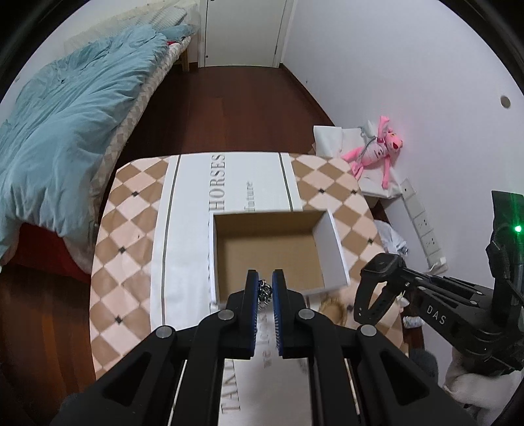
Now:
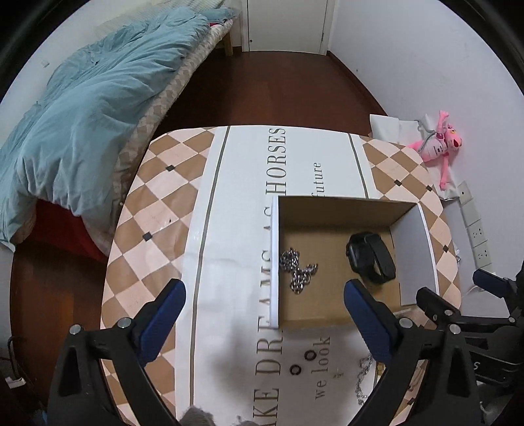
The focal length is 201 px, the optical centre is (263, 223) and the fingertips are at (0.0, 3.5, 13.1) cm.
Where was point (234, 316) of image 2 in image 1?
[191, 304]
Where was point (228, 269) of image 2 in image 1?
[184, 269]
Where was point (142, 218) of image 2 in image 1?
[116, 235]
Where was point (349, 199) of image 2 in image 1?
[267, 213]
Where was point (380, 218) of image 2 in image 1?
[300, 224]
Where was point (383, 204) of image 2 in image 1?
[297, 214]
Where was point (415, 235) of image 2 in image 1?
[328, 235]
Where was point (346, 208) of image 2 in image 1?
[268, 219]
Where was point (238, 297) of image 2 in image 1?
[193, 289]
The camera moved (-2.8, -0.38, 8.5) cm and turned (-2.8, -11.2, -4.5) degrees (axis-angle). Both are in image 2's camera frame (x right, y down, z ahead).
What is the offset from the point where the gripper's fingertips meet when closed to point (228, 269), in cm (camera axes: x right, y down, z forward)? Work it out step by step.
In image 1: (184, 269)
Lens distortion: too large to triangulate
Depth by eye ~ 22.8 cm
Right of the camera ~ -4.1 cm
Down from the camera ~ 5.5 cm
From the fingertips = (right, down, depth) - fingertips = (-4.1, 5.5, 22.8) - (0.0, 3.5, 13.1) = (-4.1, 2.0, 9.7) cm
Between the fingers? no
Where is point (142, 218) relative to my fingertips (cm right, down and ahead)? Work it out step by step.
In image 1: (116, 235)
Lens distortion: too large to triangulate
Depth by eye ~ 25.5 cm
Right of the camera ~ -17.6 cm
Down from the camera ~ -0.7 cm
From the fingertips = (right, down, depth) - fingertips = (-17.6, -0.7, 25.5) - (0.0, 3.5, 13.1) = (-17.6, -4.2, 12.4) cm
Between the fingers? no
